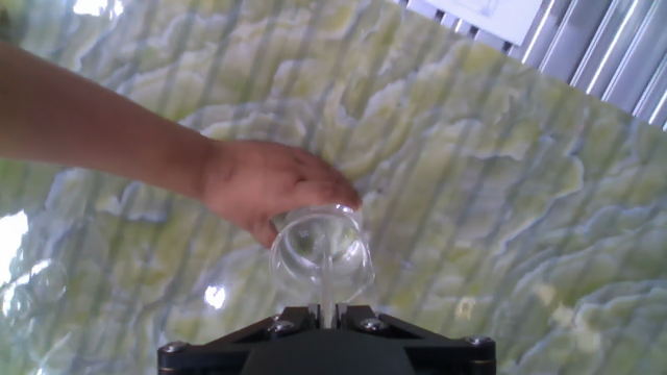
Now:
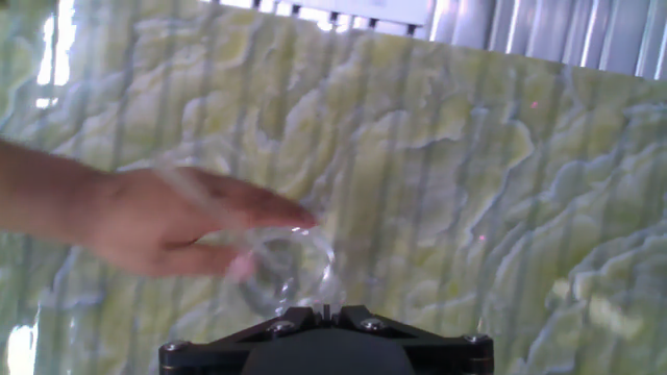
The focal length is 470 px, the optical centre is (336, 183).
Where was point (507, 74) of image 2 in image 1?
[581, 112]
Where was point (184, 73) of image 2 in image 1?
[286, 33]
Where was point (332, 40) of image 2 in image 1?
[432, 37]
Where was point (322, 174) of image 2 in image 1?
[388, 159]
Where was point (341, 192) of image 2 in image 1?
[399, 179]
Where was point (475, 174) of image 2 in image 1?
[524, 195]
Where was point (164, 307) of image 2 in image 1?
[216, 239]
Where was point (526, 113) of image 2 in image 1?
[587, 152]
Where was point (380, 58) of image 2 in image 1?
[471, 67]
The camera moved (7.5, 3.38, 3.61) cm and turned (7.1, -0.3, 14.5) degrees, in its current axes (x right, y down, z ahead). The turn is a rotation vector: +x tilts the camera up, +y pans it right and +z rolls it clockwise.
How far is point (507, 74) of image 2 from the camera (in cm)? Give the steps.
Same point in image 1: (581, 112)
Lens distortion: small
Without the rotation = (581, 112) rotated by (-7.1, 0.3, -14.5) degrees = (562, 112)
Parallax in x = 562 - 507 = 55 px
Pixels from centre = 562 - 336 = 226 px
Depth = (focal length * move right - pixels from centre * move ahead) / parallax = (470 * 7.5 - 226 * 3.61) / 55 = (3525 - 815.86) / 55 = 2709.14 / 55 = 49.3 cm
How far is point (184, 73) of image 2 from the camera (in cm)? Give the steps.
Same point in image 1: (286, 33)
Lens distortion: small
Without the rotation = (286, 33) rotated by (-7.1, 0.3, -14.5) degrees = (262, 111)
Parallax in x = 262 - 184 = 78 px
Pixels from centre = 262 - 336 = -74 px
Depth = (focal length * move right - pixels from centre * move ahead) / parallax = (470 * 7.5 - (-74) * 3.61) / 78 = (3525 - (-267.14)) / 78 = 3792.14 / 78 = 48.6 cm
